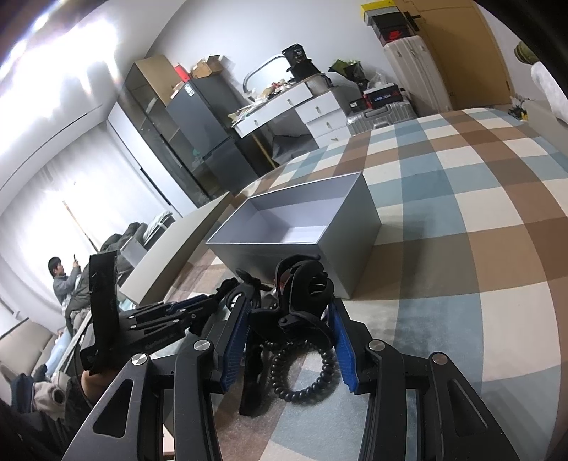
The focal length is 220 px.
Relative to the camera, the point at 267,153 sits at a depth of 6.7 ft.
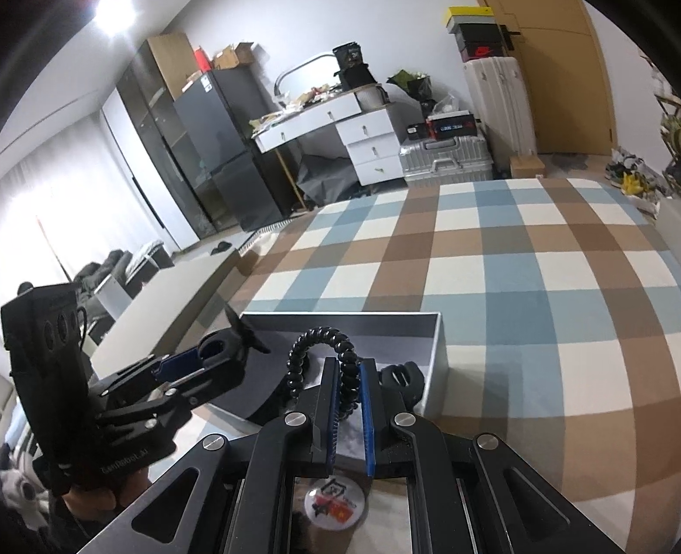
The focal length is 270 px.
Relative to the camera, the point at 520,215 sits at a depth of 1.0 ft.
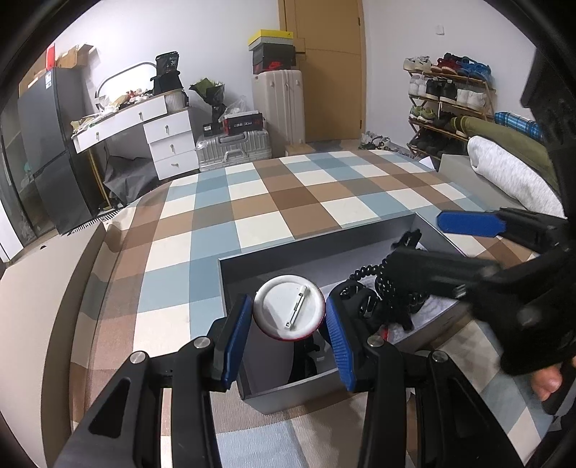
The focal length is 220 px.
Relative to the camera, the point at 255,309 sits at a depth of 0.4 ft.
